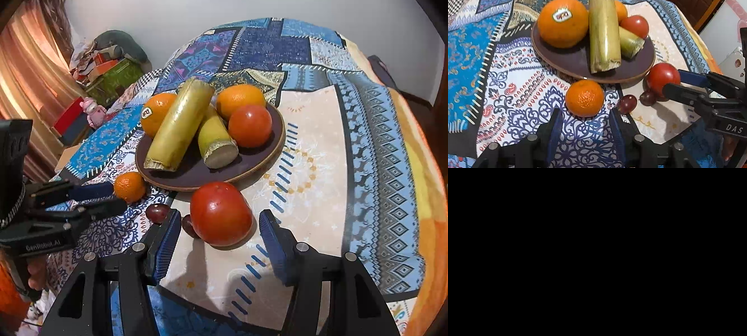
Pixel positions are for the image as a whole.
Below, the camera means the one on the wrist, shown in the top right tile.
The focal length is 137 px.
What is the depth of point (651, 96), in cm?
15.7
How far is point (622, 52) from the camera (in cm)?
18.0
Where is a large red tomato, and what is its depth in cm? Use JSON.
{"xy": [663, 79], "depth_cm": 14.5}
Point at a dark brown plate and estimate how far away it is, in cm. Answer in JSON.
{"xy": [569, 65], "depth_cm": 15.7}
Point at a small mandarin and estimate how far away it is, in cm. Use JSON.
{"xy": [584, 98], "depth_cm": 11.9}
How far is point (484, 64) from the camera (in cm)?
15.2
